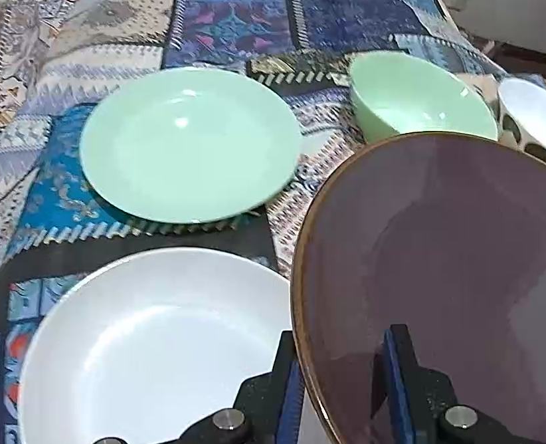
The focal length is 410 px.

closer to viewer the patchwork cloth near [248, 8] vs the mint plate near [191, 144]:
mint plate
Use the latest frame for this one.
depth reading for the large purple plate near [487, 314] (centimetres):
13.6
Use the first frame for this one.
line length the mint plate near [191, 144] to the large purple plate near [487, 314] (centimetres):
27.1
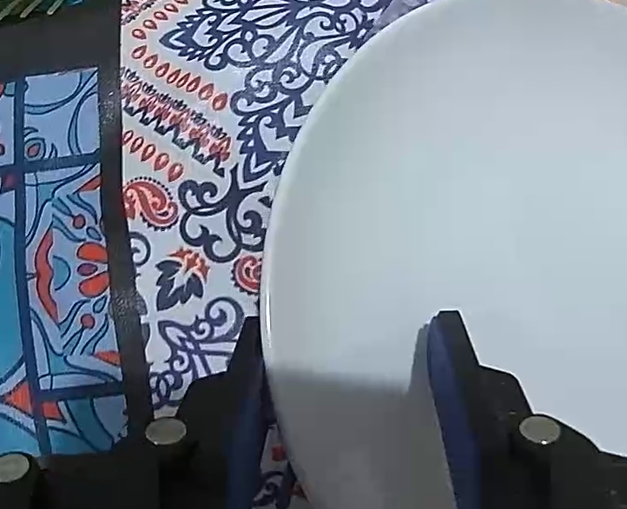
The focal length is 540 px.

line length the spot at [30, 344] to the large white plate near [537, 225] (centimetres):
14.6
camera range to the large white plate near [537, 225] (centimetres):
14.2
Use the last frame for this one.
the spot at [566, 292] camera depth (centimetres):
13.9
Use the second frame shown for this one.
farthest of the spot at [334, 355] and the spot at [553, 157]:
spot at [553, 157]
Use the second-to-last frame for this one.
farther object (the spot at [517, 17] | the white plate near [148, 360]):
spot at [517, 17]
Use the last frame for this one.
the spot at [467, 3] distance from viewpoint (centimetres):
13.7
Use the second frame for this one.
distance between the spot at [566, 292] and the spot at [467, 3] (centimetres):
8.9
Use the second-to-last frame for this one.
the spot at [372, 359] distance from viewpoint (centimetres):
11.5
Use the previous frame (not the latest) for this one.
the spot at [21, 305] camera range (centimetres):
24.0
